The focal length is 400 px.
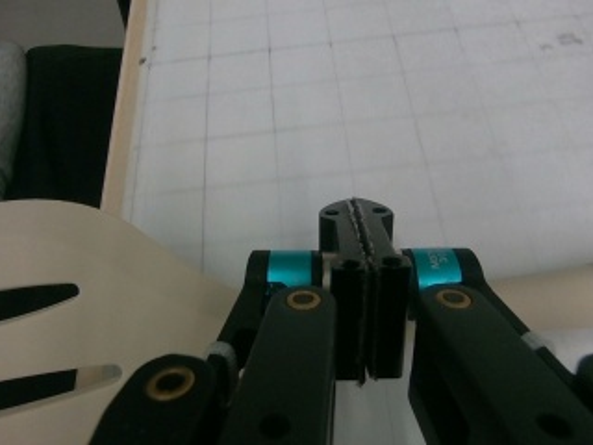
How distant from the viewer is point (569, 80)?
137 mm

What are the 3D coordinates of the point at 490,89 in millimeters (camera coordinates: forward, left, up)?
(137, -68, 46)

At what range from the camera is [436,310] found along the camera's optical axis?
0.212 ft

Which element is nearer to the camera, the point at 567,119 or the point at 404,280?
the point at 404,280

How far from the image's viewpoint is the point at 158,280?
0.09 meters

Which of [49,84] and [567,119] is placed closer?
[567,119]

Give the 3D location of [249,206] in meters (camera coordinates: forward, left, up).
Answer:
(0.127, 0.015, 0.005)

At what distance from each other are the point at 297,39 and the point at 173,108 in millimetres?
54

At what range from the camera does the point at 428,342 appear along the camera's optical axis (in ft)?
0.21

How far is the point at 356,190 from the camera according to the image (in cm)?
12.6

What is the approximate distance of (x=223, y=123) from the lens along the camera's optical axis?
14.2 centimetres

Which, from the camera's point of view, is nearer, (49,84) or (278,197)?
(278,197)

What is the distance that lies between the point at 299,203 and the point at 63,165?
17.5cm

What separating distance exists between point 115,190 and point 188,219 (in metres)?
0.03

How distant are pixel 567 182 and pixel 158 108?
14.0 cm

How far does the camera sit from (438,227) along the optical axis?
0.12 meters

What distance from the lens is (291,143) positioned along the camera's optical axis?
135mm

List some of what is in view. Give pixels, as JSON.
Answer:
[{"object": "blade", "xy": [32, 279]}]
